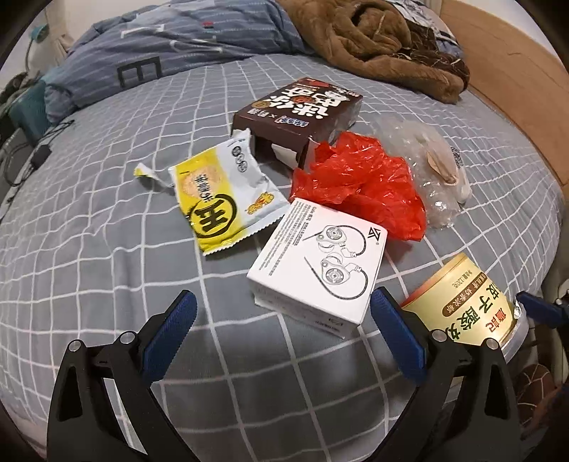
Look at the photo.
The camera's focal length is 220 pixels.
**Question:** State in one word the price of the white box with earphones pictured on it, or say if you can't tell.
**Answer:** Unknown

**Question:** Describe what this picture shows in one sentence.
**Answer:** A black two-fingered gripper is held over a bed with a grey striped sheet, where boxes, snack packets and plastic wrappers lie in front of some bedding.

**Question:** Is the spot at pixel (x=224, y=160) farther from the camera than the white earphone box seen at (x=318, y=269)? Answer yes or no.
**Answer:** Yes

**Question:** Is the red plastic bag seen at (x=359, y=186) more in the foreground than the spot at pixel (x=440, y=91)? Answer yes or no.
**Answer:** Yes

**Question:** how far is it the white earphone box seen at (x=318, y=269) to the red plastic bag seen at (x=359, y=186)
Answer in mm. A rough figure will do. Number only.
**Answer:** 62

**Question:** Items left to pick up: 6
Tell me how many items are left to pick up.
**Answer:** 6 items

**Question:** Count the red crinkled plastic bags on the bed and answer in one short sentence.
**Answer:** There is one red crinkled plastic bag.

